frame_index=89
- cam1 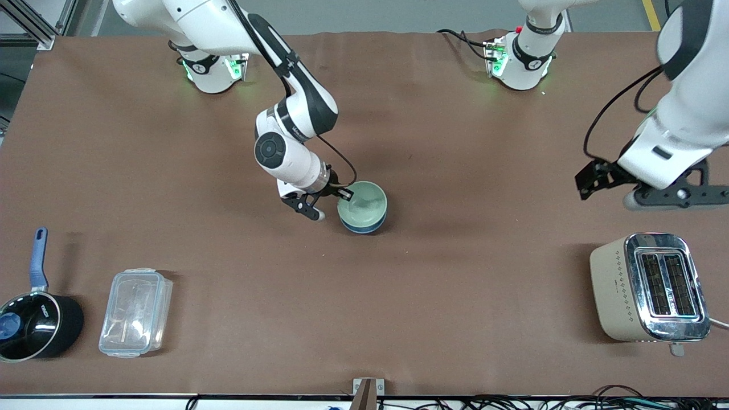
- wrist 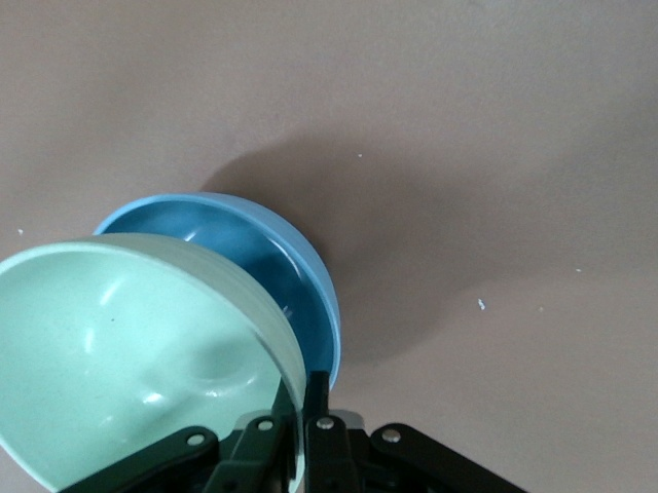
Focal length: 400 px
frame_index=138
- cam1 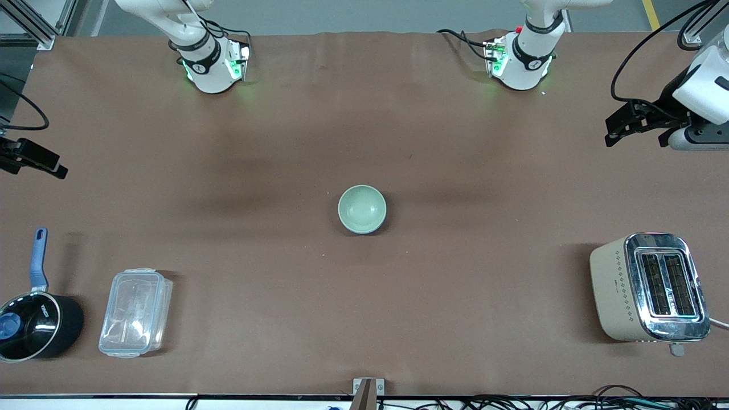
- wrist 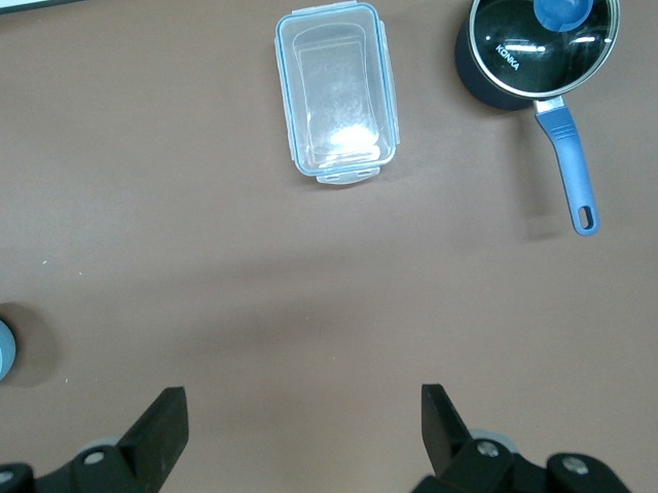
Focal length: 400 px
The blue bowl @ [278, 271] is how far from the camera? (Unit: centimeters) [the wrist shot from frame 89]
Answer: 21.2
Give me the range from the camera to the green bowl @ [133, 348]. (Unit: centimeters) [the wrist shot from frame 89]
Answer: 17.8
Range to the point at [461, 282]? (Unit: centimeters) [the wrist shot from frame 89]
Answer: 21.3
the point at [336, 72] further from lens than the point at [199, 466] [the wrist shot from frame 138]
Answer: No.
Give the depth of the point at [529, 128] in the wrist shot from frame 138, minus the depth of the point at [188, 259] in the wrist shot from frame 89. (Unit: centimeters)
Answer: 43.9
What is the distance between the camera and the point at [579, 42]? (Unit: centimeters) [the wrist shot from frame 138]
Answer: 47.3
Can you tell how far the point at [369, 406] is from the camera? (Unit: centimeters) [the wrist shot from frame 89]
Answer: 25.6
